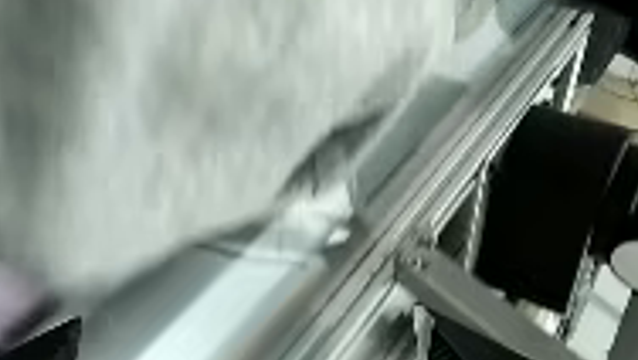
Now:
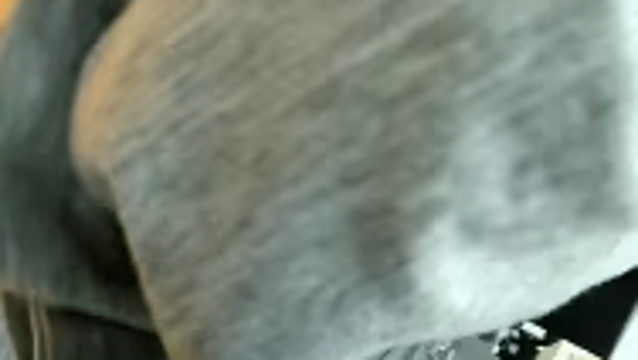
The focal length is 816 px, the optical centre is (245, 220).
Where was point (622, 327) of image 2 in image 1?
[578, 270]
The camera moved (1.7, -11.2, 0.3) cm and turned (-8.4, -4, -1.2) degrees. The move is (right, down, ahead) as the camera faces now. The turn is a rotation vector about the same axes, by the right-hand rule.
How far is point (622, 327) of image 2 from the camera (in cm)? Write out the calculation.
Same point in image 1: (578, 270)
Lens distortion: small
Corrected for the turn = (578, 270) rotated by (8.4, 4, 1.2) degrees = (647, 158)
Shift in y = 158 - 327 = -169 px
Pixels from centre = 158 - 220 = -62 px
Depth = (focal length * move down - pixels from centre * move ahead) / shift = (816 * (-11.2) - (-62) * 0.3) / (-169) = (-9139.2 - (-18.6)) / (-169) = -9120.6 / (-169) = 54.0 cm
